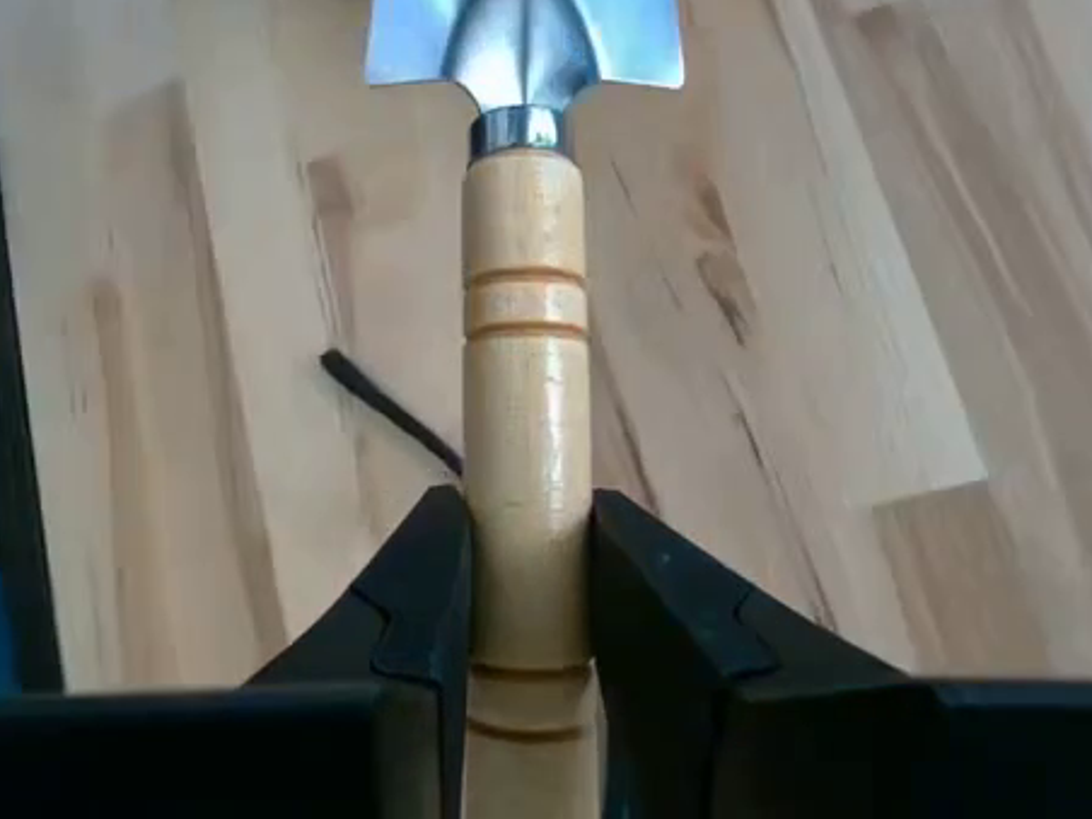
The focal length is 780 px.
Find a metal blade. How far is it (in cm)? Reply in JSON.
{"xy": [518, 20], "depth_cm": 11.2}
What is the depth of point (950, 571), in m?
0.22
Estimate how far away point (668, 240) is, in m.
0.25
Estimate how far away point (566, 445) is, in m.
0.10
